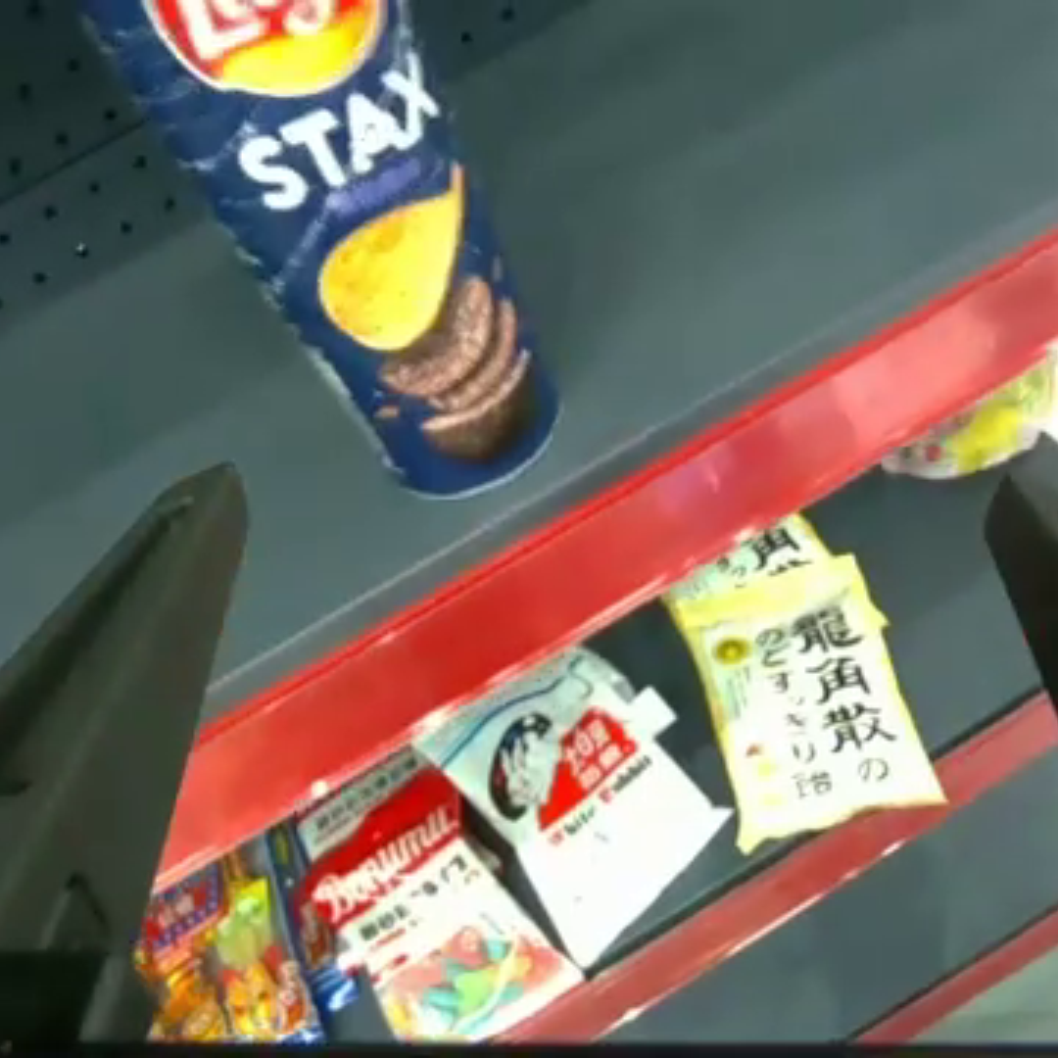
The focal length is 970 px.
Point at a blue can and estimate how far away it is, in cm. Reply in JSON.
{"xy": [280, 86], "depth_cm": 21.2}
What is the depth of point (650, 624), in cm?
75.1
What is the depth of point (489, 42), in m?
0.497
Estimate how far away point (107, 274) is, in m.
0.489
